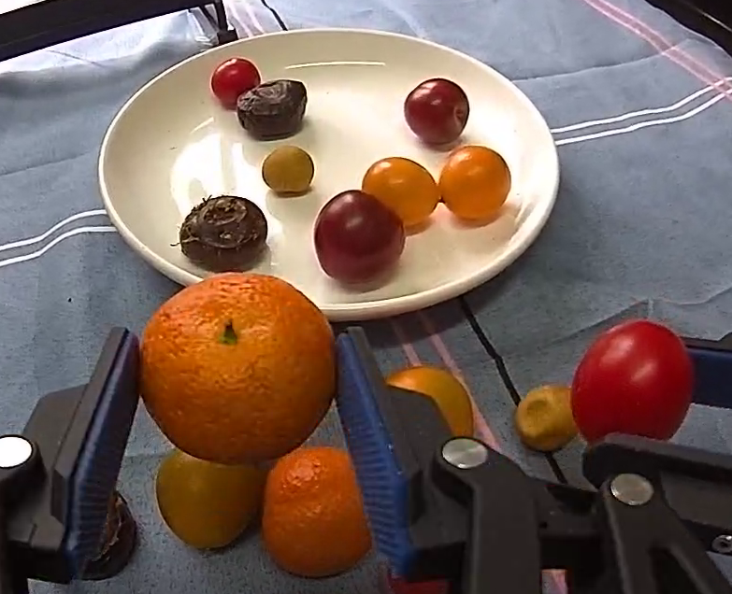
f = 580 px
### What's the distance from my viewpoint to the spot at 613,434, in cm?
Close to 11.5 cm.

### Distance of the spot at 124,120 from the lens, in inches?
Around 12.1 in.

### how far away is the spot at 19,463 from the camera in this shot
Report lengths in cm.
It's roughly 7.0 cm from the lens.

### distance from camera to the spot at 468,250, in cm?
Around 28.4 cm.

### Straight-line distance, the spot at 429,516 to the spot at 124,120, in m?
I'd say 0.306 m.

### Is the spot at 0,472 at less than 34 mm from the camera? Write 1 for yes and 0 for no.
0

